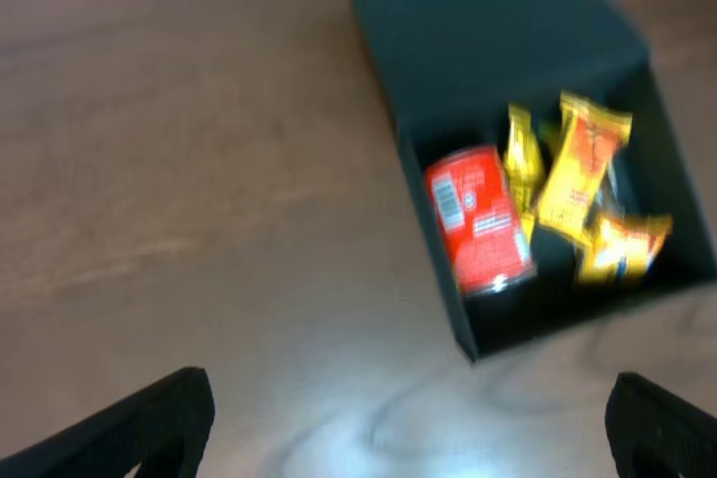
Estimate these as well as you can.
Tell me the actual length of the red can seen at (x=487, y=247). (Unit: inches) I make the red can seen at (x=487, y=247) about 4.2in.
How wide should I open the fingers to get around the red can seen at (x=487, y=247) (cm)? Looks like 5.7cm.
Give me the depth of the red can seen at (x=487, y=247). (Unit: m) Estimated at 0.319m.
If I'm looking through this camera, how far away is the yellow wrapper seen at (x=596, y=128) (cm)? Around 34.5cm.
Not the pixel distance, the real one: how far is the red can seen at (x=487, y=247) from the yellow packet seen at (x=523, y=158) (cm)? Around 8.9cm, point to point.
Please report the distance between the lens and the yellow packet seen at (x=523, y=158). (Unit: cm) 35.6cm.
